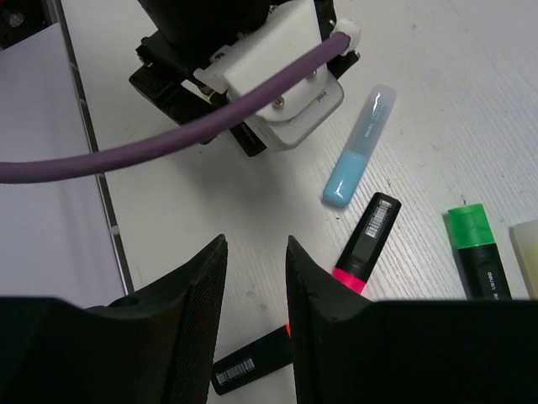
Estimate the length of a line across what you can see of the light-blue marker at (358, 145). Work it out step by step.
Real span ≈ 2.3 cm
Endpoints: (348, 140), (372, 151)
Apparent span = √((372 − 348)² + (151 − 140)²) = 26 px
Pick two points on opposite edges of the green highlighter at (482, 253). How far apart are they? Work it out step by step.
Real span ≈ 2.7 cm
Endpoints: (460, 260), (497, 249)
Apparent span = √((497 − 460)² + (260 − 249)²) = 39 px
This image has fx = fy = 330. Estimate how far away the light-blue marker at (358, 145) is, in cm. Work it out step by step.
Distance = focal length × real span / apparent span = 330 × 2.3 / 26 = 29.2 cm
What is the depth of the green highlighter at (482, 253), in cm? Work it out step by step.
Distance = focal length × real span / apparent span = 330 × 2.7 / 39 = 22.8 cm
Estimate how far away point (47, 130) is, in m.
0.359
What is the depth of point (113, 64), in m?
0.371
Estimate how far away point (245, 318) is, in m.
0.278
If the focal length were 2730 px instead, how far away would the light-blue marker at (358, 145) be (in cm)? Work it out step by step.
Distance = focal length × real span / apparent span = 2730 × 2.3 / 26 = 241.5 cm
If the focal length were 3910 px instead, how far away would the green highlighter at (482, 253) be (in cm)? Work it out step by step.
Distance = focal length × real span / apparent span = 3910 × 2.7 / 39 = 270.7 cm
